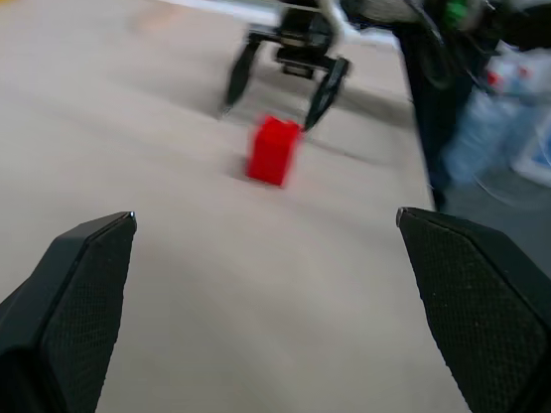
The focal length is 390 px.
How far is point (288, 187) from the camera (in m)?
0.293
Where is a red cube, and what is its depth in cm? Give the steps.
Position in the image: (276, 139)
Edge pixels: (262, 179), (283, 121)
Span in the image = sqrt((283 - 262)^2 + (179 - 121)^2) = 62 px
True span ≈ 4.4 cm
Depth = focal length * true span / span in the image = 390 * 4.4 / 62 = 27.7 cm
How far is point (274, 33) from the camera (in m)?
0.374
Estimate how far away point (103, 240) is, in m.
0.080
